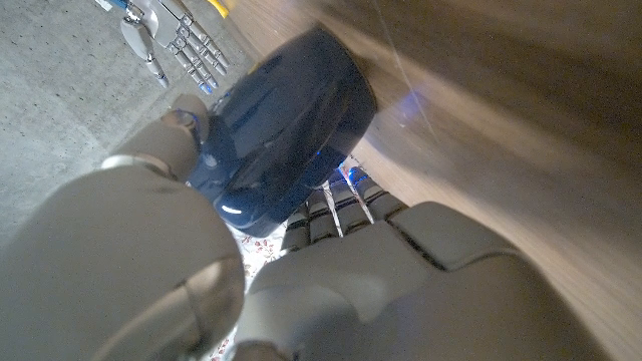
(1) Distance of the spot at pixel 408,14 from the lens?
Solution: Its depth is about 70 mm.
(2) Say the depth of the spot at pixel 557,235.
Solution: Around 83 mm.
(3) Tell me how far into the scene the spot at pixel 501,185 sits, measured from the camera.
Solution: The camera is 91 mm from the spot at pixel 501,185.
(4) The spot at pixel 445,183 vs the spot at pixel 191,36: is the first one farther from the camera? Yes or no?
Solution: no
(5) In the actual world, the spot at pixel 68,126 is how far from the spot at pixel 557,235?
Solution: They're about 1319 mm apart.
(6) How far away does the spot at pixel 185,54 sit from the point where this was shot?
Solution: Its depth is about 484 mm.
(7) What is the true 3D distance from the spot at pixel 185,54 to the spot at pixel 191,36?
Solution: Looks like 38 mm.
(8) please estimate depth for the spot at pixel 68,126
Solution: It's about 864 mm away.
